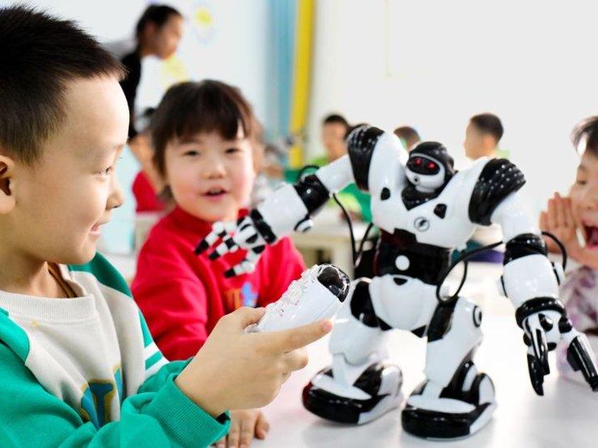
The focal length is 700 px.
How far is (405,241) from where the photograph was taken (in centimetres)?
69

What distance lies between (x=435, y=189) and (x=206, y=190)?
374 mm

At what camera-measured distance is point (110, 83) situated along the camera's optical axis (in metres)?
0.56

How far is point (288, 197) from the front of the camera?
2.40 feet

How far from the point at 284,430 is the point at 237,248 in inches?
7.5

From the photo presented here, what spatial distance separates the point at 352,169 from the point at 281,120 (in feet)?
11.0

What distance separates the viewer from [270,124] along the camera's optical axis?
13.2 feet

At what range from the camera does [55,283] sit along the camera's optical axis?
2.08 ft

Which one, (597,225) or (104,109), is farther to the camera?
(597,225)

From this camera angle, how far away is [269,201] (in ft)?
2.43

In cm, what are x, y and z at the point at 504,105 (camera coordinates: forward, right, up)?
(93, 28, 16)

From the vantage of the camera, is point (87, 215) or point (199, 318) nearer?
point (87, 215)

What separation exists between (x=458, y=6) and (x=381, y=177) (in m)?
1.52

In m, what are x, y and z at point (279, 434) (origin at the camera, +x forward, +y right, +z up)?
(0.68, -0.02, -0.21)

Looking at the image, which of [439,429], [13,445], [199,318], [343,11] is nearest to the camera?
[13,445]

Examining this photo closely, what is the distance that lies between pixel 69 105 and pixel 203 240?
259 mm

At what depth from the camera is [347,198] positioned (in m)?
0.92

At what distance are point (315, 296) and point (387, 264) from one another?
215mm

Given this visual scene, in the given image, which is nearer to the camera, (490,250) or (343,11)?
(490,250)

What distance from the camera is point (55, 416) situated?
50 cm

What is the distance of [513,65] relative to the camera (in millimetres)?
1364

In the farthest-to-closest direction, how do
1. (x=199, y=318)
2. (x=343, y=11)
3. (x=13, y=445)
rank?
(x=343, y=11) → (x=199, y=318) → (x=13, y=445)

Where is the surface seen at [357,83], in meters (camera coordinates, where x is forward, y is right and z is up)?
(3.70, 0.31, 0.74)
